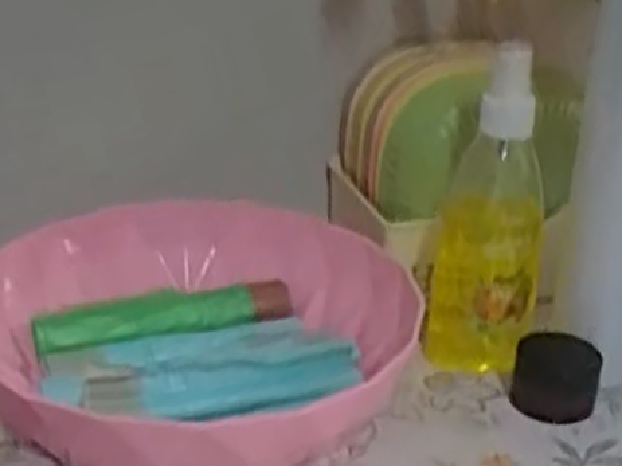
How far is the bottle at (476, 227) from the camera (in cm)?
55.5
